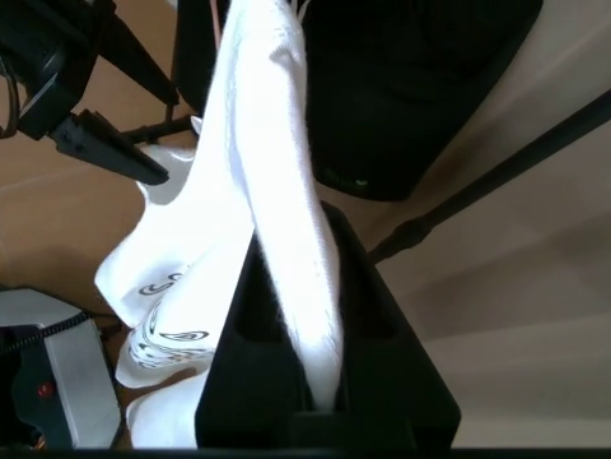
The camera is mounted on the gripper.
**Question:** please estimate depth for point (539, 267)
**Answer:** Roughly 0.672 m

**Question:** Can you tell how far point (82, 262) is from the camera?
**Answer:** Roughly 1.059 m

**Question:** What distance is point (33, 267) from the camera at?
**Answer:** Roughly 1.005 m

